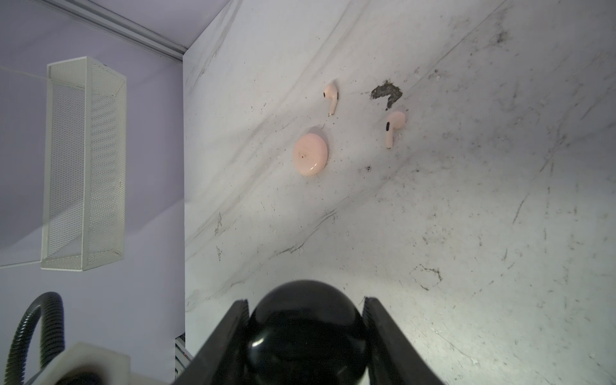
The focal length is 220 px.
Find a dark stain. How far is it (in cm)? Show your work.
Position in the image: (386, 90)
Opposite edges: (377, 86), (394, 102)
Size in the image = √((394 - 377)² + (102 - 86)²) = 23 px
Physical size ≈ 2.5 cm
Distance = focal length · physical size / size in the image = 220 · 2.5 / 23 = 23.9 cm
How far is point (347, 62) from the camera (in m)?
0.251
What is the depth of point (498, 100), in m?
0.165
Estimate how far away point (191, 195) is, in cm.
52.5
